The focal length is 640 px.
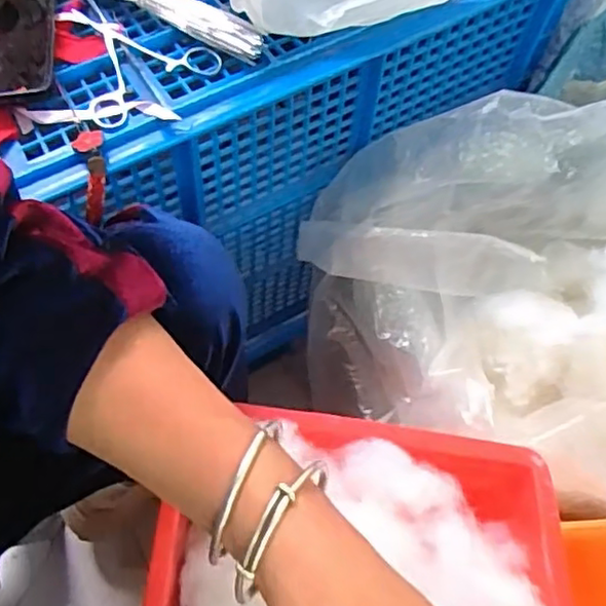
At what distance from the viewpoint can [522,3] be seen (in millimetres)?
579

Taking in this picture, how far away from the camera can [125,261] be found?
33.2 centimetres

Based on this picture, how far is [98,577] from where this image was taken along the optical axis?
78.6 centimetres

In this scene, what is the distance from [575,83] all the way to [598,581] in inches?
18.23

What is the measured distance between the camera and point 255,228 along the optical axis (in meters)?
0.632

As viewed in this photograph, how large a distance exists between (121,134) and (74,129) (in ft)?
0.127

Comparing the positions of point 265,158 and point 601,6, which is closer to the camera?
point 265,158

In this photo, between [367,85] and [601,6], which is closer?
[367,85]

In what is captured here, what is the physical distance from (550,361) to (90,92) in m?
0.426

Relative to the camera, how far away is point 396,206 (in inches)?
22.27

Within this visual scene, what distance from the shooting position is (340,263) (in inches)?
22.26

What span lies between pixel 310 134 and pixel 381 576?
37.8 centimetres

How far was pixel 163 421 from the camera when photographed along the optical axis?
0.955ft

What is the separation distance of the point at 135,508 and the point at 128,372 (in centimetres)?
47.5

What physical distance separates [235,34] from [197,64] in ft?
0.130

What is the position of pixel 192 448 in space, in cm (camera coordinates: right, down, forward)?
(-5.0, 6.1, 28.9)

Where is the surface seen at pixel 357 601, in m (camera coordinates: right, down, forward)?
(0.016, 0.105, 0.265)

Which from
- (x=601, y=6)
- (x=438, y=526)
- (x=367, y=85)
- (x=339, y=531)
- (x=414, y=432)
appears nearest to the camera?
(x=339, y=531)

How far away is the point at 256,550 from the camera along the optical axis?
0.274 m

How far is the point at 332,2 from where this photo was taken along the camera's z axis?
0.480 meters

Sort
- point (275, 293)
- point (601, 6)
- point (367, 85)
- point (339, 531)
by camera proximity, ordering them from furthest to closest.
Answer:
point (275, 293)
point (601, 6)
point (367, 85)
point (339, 531)

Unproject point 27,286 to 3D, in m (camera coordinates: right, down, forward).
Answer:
(-0.138, -0.008, 0.305)
